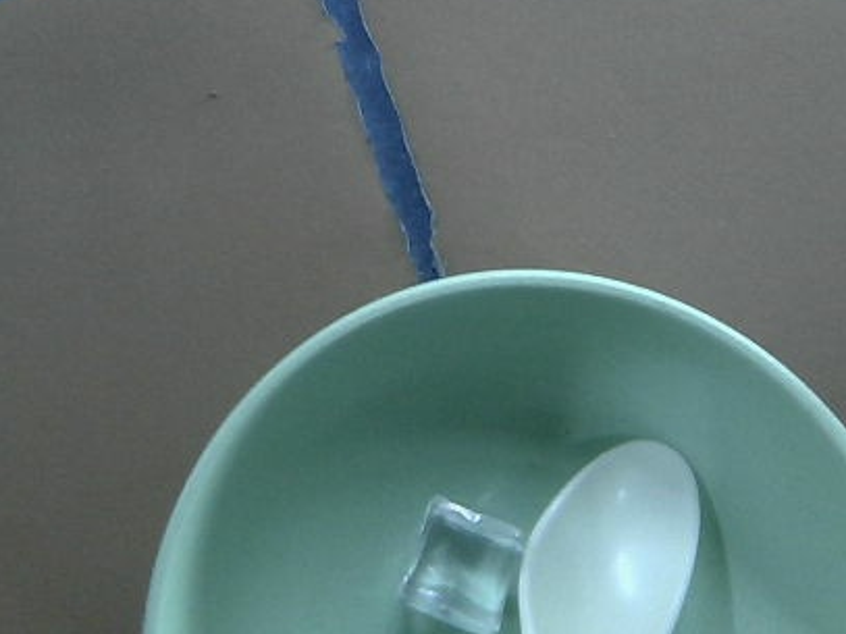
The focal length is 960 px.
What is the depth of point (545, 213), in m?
0.232
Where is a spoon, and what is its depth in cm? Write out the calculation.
Location: (612, 547)
Opposite edges: (522, 562), (693, 562)
Span in pixels = 693 − 522 = 171 px
Real span ≈ 3.6 cm
Depth = focal length × real span ÷ span in pixels = 960 × 3.6 ÷ 171 = 20.2 cm
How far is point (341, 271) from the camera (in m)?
0.233
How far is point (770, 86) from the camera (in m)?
0.232
